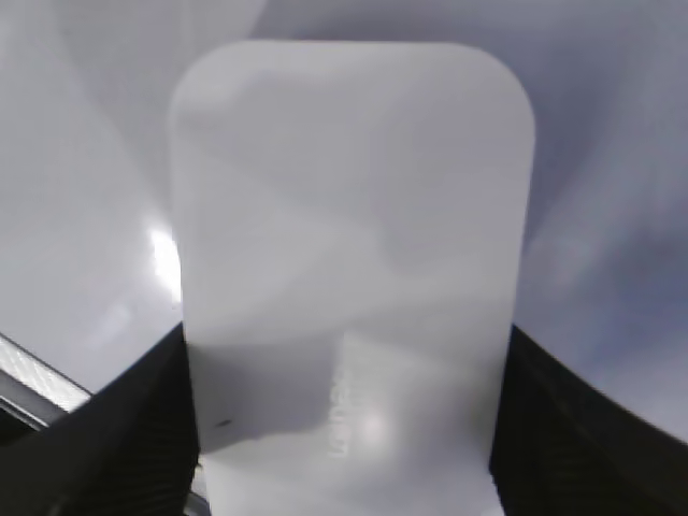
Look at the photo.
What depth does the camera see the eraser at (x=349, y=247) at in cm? 9.5 centimetres.
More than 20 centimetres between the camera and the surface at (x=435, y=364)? No.
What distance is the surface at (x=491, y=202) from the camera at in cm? 9.2 centimetres.
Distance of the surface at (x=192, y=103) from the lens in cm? 8.8 centimetres.
